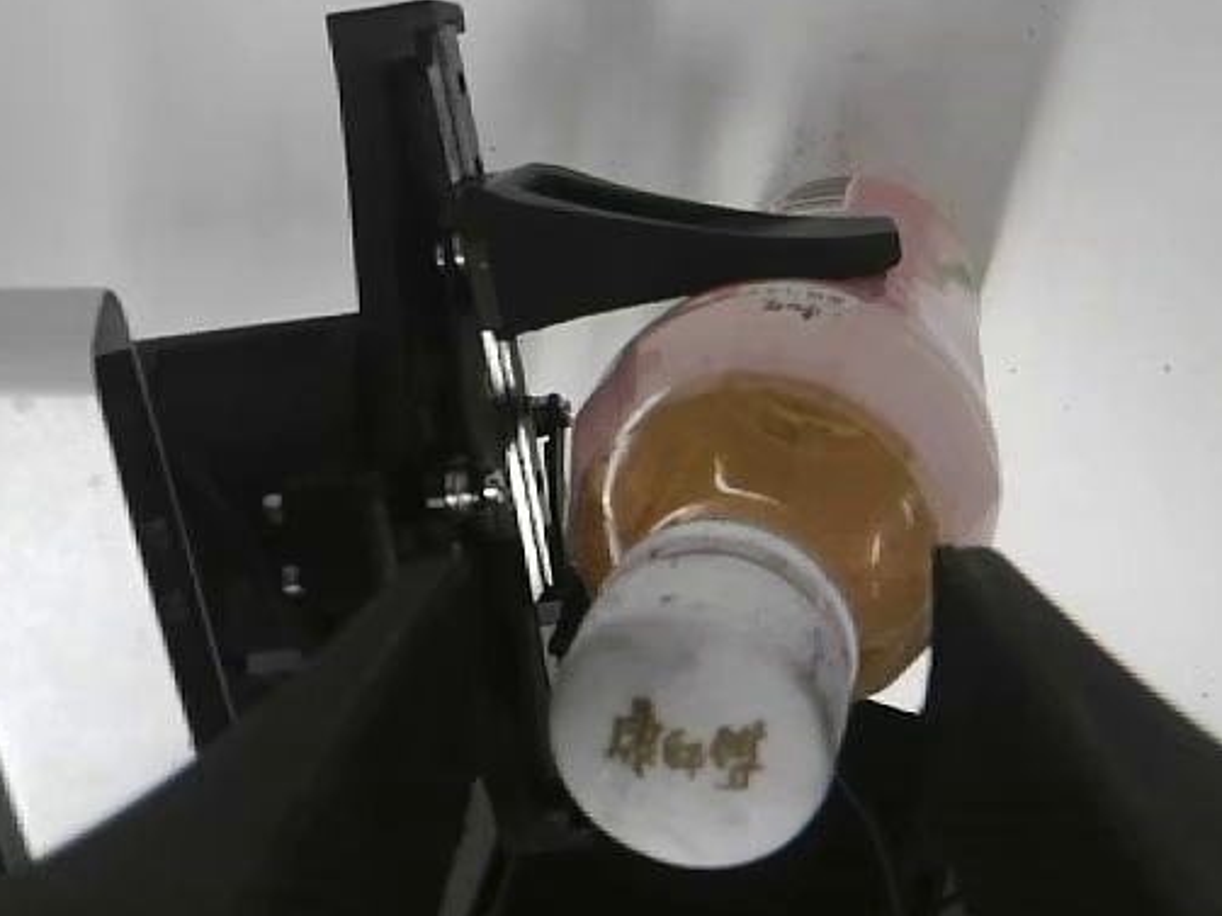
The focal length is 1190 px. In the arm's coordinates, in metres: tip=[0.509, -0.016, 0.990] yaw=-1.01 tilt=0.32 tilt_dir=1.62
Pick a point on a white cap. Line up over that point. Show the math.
White cap: at (705, 676)
Going straight down, the gripper lands at: (704, 638)
Gap right in the picture: about 0.004 m
Gap up in the picture: about 0.002 m
Picture right, in the arm's axes = (cos(yaw), sin(yaw)) = (cos(-1.01), sin(-1.01)) = (0.532, -0.847)
Picture up, in the arm's axes = (-sin(yaw), cos(yaw)) = (0.847, 0.532)
Move = gap right * picture right + gap up * picture up = 0.004 * (0.532, -0.847) + 0.002 * (0.847, 0.532) = (0.004, -0.002) m
New position = tip + move = (0.509, -0.016) + (0.004, -0.002) = (0.513, -0.018) m
Distance to move = sqrt(0.004^2 + (-0.002)^2) = 0.004 m
Lined up to begin with (within 0.02 m)? 0.004 < 0.02, so yes
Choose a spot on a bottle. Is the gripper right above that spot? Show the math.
Bottle: at (783, 445)
Going straight down, the gripper lands at: (704, 638)
Gap right in the picture: about 0.003 m
Gap up in the picture: about 0.012 m
Picture right, in the arm's axes = (cos(yaw), sin(yaw)) = (cos(-1.01), sin(-1.01)) = (0.532, -0.847)
Picture up, in the arm's axes = (-sin(yaw), cos(yaw)) = (0.847, 0.532)
Move = gap right * picture right + gap up * picture up = 0.003 * (0.532, -0.847) + 0.012 * (0.847, 0.532) = (0.012, 0.004) m
New position = tip + move = (0.509, -0.016) + (0.012, 0.004) = (0.521, -0.012) m
Distance to move = sqrt(0.012^2 + 0.004^2) = 0.013 m
Lined up (within 0.02 m)? 0.013 < 0.02, so yes
